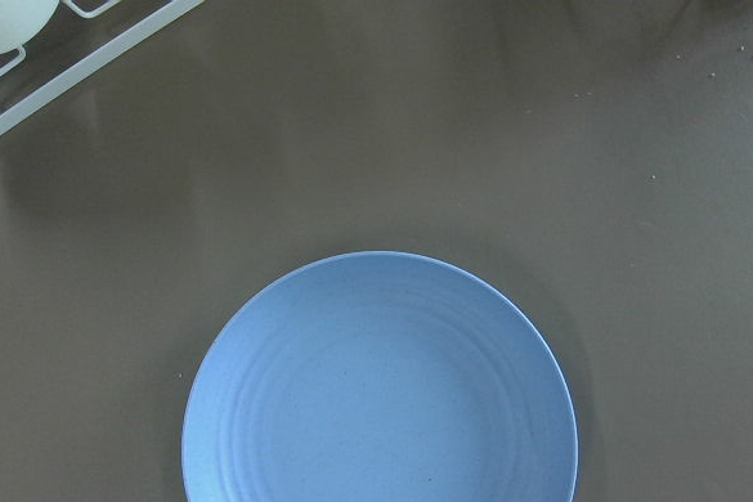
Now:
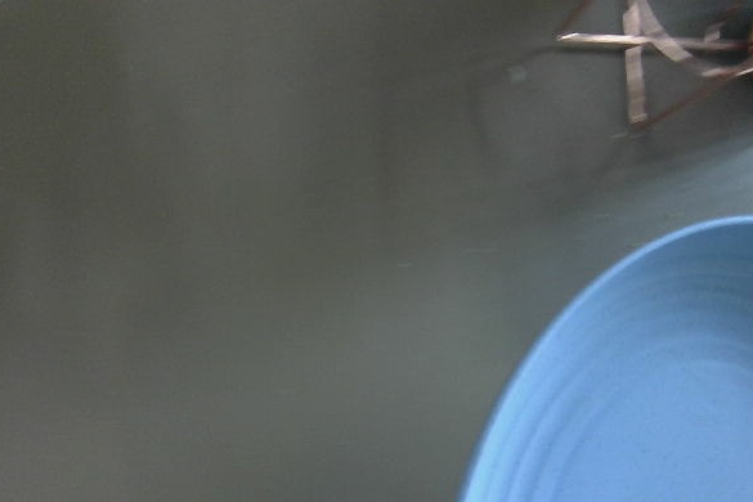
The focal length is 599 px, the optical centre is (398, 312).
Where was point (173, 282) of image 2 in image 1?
[376, 142]
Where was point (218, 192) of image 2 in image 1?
[398, 79]
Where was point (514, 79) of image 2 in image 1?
out of view
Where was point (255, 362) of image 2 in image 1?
[434, 189]
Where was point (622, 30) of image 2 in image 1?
out of view
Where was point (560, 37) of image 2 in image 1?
out of view
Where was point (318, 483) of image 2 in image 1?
[484, 266]
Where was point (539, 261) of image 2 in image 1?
[635, 98]
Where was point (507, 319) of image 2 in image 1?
[613, 143]
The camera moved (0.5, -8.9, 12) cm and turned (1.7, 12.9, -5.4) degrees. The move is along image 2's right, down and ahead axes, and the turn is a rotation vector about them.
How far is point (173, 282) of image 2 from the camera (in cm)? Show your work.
Match in image 1: (376, 142)
Lens distortion: small
Corrected for the turn = (376, 142) rotated by (-1.7, -12.9, 5.4) degrees = (254, 148)
Shift in y = 148 - 282 = -134 px
Pixels from centre = 148 - 312 = -164 px
Depth = (focal length * move down - pixels from centre * move ahead) / shift = (599 * (-8.9) - (-164) * 12) / (-134) = (-5331.1 - (-1968)) / (-134) = -3363.1 / (-134) = 25.1 cm
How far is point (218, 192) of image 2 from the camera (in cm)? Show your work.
Match in image 1: (398, 79)
Lens distortion: small
Corrected for the turn = (398, 79) rotated by (-1.7, -12.9, 5.4) degrees = (283, 89)
Shift in y = 89 - 192 = -103 px
Pixels from centre = 89 - 312 = -223 px
Depth = (focal length * move down - pixels from centre * move ahead) / shift = (599 * (-8.9) - (-223) * 12) / (-103) = (-5331.1 - (-2676)) / (-103) = -2655.1 / (-103) = 25.8 cm
